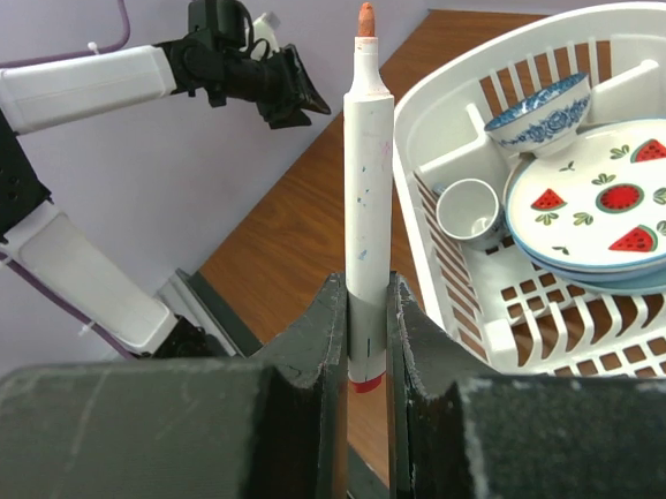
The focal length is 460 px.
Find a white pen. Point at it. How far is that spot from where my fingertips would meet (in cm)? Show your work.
Where the fingertips would meet: at (367, 284), depth ≈ 14.9 cm
White pen: at (366, 165), depth ≈ 10.9 cm
Forward = object depth − fingertip depth = 10.9 − 14.9 = -4.0 cm
Right of the fingertips ≈ 0.0 cm
Down from the fingertips ≈ -3.3 cm
Straight-line distance = √(forward² + right² + down²) = √((-4.0)² + 0.0² + (-3.3)²) = 5.2 cm
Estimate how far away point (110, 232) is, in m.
0.73
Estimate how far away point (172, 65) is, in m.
0.51
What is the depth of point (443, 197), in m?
0.50
